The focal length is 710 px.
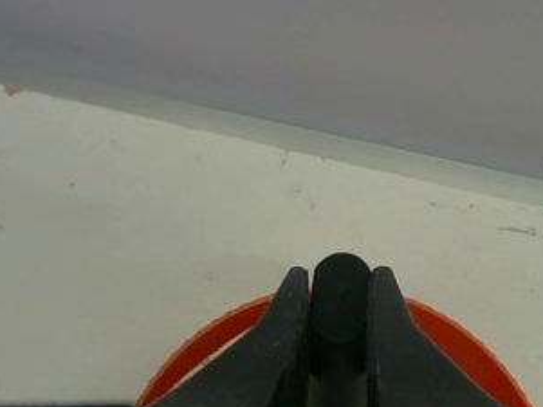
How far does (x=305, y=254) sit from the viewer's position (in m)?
0.36

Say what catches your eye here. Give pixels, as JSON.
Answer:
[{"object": "orange-ended black highlighter", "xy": [340, 398]}]

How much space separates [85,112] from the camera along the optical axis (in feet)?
1.32

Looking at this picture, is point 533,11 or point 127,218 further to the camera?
point 127,218

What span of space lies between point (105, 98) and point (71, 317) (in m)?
0.13

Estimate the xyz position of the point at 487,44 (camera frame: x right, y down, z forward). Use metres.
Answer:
(0.105, -0.078, 0.331)

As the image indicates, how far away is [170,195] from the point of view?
37.9cm

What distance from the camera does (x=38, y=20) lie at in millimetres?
398

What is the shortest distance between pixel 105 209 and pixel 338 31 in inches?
5.84

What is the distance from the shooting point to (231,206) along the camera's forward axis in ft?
1.24

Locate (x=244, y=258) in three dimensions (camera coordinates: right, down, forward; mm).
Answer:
(-13, 28, 363)

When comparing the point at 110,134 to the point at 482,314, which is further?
the point at 110,134

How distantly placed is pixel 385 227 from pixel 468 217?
0.05 metres

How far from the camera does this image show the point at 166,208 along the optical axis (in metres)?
0.38

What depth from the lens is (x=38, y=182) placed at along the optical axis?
379 millimetres

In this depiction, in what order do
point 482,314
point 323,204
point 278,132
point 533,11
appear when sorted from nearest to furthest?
point 533,11, point 482,314, point 323,204, point 278,132

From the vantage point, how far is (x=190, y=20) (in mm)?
369

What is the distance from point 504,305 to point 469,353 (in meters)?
0.12
